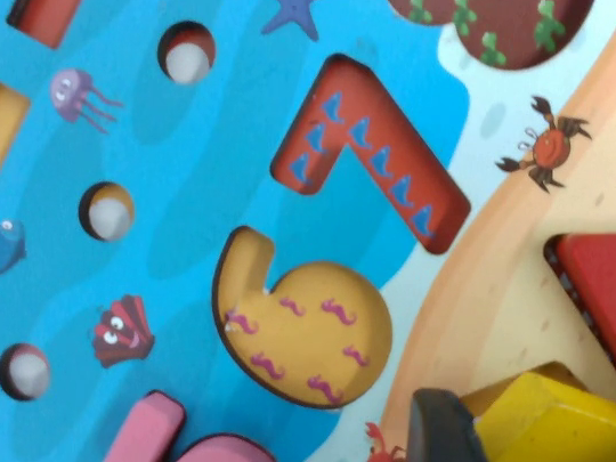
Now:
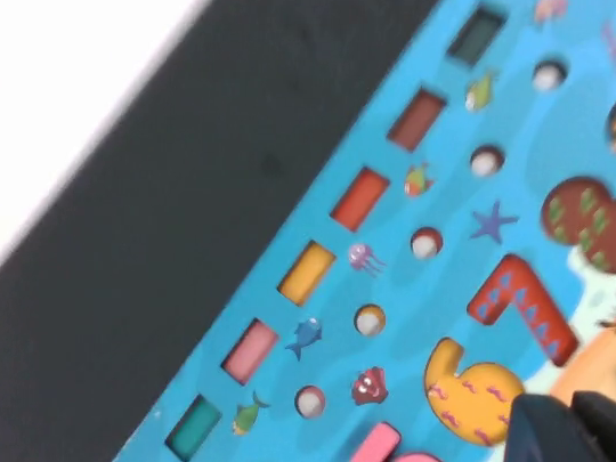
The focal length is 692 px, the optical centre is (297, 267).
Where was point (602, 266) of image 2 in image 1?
[497, 57]
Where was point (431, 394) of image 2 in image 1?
[229, 327]
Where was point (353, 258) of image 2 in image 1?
[59, 99]
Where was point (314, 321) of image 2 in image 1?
[9, 225]
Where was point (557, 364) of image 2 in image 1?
[432, 249]
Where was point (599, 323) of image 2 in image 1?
[499, 164]
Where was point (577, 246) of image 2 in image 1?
[450, 26]
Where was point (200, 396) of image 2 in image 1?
out of view
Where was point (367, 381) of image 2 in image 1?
[117, 323]
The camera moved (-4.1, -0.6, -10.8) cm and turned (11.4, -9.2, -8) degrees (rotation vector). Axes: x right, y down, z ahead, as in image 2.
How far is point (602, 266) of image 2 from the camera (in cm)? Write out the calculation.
Same point in image 1: (497, 57)
Lens distortion: small
Without the rotation = (497, 57) rotated by (-11.4, 9.2, 8) degrees = (634, 230)
Disparity in y = 230 − 266 = -36 px
Pixels from centre = 230 − 267 = -37 px
Depth = (focal length × move down − pixels from centre × move ahead) / disparity = (692 × (-0.6) − (-37) × (-10.8)) / (-36) = (-415.2 − 399.6) / (-36) = -814.8 / (-36) = 22.6 cm
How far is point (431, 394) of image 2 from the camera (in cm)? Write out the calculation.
Same point in image 1: (229, 327)
Lens distortion: small
Without the rotation = (229, 327) rotated by (-11.4, 9.2, 8) degrees = (322, 467)
Disparity in x = 322 − 431 = -109 px
Pixels from centre = 322 − 297 = 25 px
Depth = (focal length × move right − pixels from centre × move ahead) / disparity = (692 × (-4.1) − 25 × (-10.8)) / (-109) = (-2837.2 − (-270)) / (-109) = -2567.2 / (-109) = 23.6 cm
